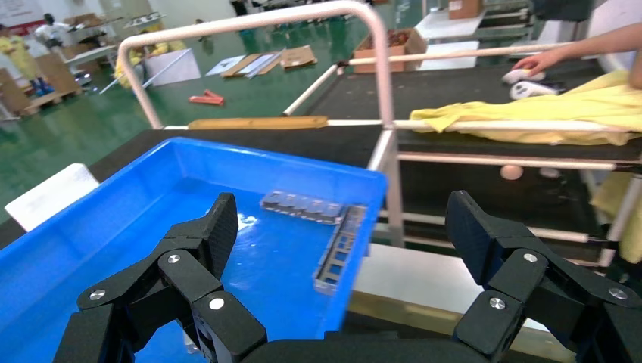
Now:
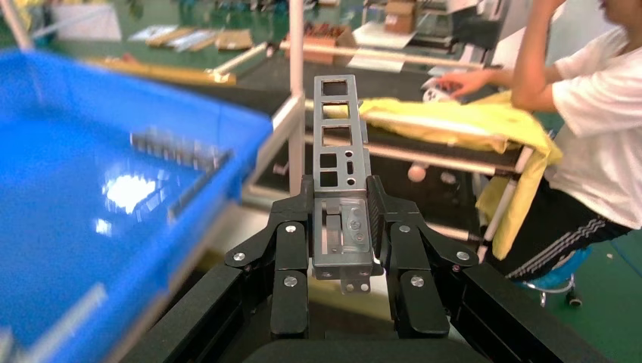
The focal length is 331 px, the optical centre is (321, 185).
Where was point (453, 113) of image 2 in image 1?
[553, 108]
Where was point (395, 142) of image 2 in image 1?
[488, 149]
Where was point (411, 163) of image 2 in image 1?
[505, 165]
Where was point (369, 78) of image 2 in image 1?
[446, 80]
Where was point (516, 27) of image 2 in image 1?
out of view
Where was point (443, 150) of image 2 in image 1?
[545, 151]
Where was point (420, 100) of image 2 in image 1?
[508, 97]
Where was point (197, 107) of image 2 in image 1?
[315, 169]
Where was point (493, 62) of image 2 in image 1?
[590, 33]
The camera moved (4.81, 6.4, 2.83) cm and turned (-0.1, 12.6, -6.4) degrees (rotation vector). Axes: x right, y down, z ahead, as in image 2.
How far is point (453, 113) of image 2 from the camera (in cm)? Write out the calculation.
Same point in image 1: (553, 108)
Lens distortion: small
With the camera's turn undone = (553, 108) rotated by (0.1, -12.6, 6.4) degrees = (464, 136)
Disparity in y = 136 - 113 = 23 px
Pixels from centre = 136 - 185 = -49 px
Depth = (focal length * move down - pixels from centre * move ahead) / disparity = (331 * 6.4 - (-49) * 2.83) / 23 = (2118.4 - (-138.67)) / 23 = 2257.07 / 23 = 98.1 cm
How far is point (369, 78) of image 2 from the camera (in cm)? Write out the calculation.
Same point in image 1: (446, 80)
Lens distortion: small
With the camera's turn undone = (446, 80) rotated by (0.1, -12.6, 6.4) degrees = (378, 95)
Disparity in y = 95 - 78 = 17 px
Pixels from centre = 95 - 185 = -90 px
Depth = (focal length * move down - pixels from centre * move ahead) / disparity = (331 * 6.4 - (-90) * 2.83) / 17 = (2118.4 - (-254.7)) / 17 = 2373.1 / 17 = 139.6 cm
